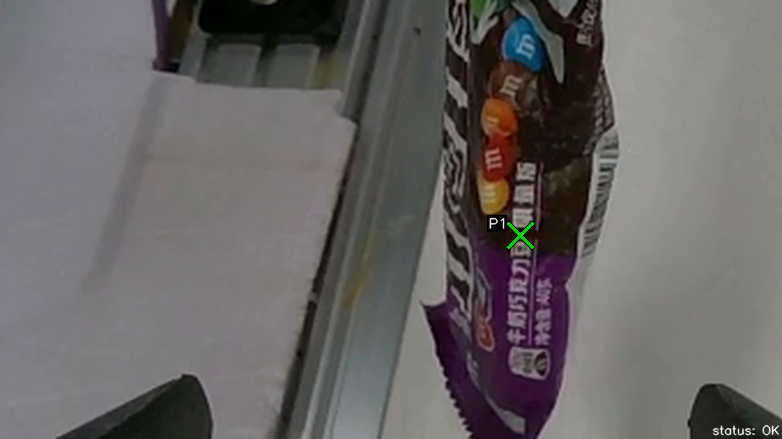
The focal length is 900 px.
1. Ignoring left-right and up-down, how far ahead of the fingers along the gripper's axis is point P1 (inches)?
around 1.4 inches
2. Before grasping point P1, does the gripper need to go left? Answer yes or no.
no
